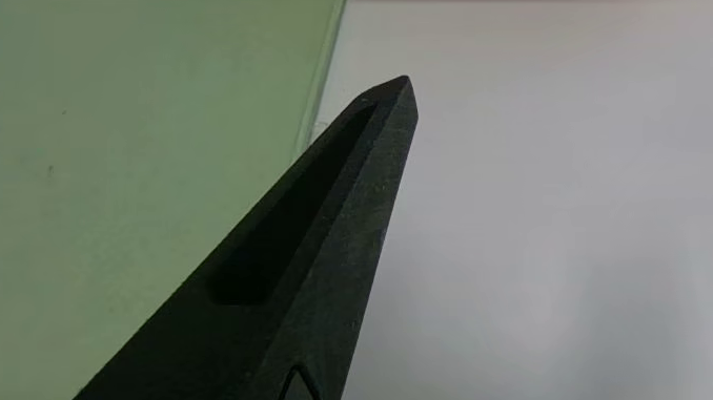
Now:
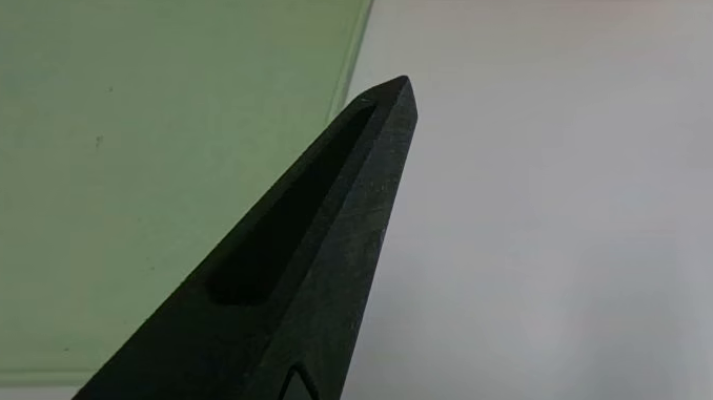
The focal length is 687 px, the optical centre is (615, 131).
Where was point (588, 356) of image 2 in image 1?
[576, 393]
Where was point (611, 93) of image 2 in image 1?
[597, 104]
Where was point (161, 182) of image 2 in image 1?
[120, 213]
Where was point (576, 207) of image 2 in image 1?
[562, 230]
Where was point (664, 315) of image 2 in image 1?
[655, 346]
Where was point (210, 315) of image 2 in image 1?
on the gripper
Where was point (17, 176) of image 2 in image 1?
out of view
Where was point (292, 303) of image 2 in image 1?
on the gripper
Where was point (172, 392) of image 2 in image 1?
on the gripper
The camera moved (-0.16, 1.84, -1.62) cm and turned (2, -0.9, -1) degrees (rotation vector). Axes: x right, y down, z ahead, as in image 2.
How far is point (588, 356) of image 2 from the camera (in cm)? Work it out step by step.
Match in image 1: (576, 393)
Lens distortion: small
Without the rotation = (576, 393) rotated by (-2, 0.9, 1) degrees = (582, 420)
Shift in y = 420 − 356 = 64 px
Pixels from centre = 420 − 131 = 289 px
Depth = (focal length × move down − pixels from centre × move ahead) ÷ shift = (687 × 1.84 − 289 × (-1.62)) ÷ 64 = (1264.08 − (-468.18)) ÷ 64 = 1732.26 ÷ 64 = 27.1 cm
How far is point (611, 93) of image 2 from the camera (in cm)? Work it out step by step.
Match in image 1: (597, 104)
Lens distortion: small
Without the rotation = (597, 104) rotated by (-2, 0.9, 1) degrees = (608, 128)
Shift in y = 128 − 93 = 35 px
Pixels from centre = 128 − 131 = -3 px
Depth = (focal length × move down − pixels from centre × move ahead) ÷ shift = (687 × 1.84 − (-3) × (-1.62)) ÷ 35 = (1264.08 − 4.86) ÷ 35 = 1259.22 ÷ 35 = 36.0 cm
